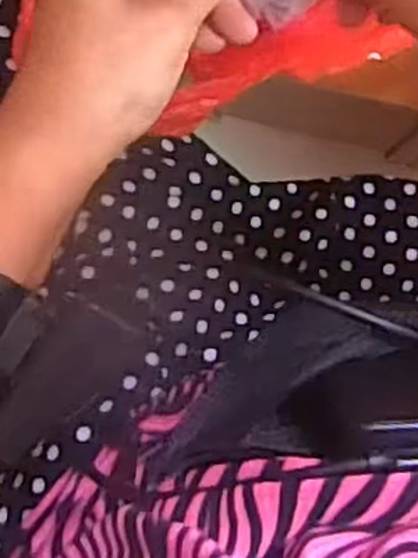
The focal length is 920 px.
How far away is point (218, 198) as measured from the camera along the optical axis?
53.4 cm

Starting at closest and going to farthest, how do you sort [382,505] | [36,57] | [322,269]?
1. [382,505]
2. [36,57]
3. [322,269]

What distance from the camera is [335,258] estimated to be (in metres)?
0.549

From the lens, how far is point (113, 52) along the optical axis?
34.5 cm

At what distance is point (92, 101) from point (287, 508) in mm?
163

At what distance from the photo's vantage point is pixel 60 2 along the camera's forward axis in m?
0.346

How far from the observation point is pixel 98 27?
1.129 ft

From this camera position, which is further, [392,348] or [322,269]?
[322,269]

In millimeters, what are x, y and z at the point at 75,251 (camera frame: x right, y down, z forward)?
(-70, -15, 498)

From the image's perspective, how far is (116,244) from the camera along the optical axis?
50.2 centimetres

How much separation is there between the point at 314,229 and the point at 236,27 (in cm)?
17.8

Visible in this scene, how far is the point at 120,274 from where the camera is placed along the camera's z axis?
495 millimetres

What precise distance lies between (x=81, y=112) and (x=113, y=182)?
16.6 centimetres

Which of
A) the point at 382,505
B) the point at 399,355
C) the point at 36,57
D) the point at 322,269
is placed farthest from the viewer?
the point at 322,269

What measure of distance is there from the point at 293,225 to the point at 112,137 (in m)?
0.211

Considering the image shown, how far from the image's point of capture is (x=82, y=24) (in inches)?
13.53

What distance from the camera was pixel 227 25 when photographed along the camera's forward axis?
39.2 centimetres

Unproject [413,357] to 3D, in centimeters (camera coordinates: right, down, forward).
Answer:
(8.6, 3.3, 38.3)

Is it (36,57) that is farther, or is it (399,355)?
(399,355)

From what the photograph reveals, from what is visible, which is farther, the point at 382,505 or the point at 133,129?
the point at 133,129

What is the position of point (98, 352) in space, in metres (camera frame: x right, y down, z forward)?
(-0.054, 0.035, 0.466)

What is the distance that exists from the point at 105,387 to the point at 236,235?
0.400ft

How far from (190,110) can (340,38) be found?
91 mm
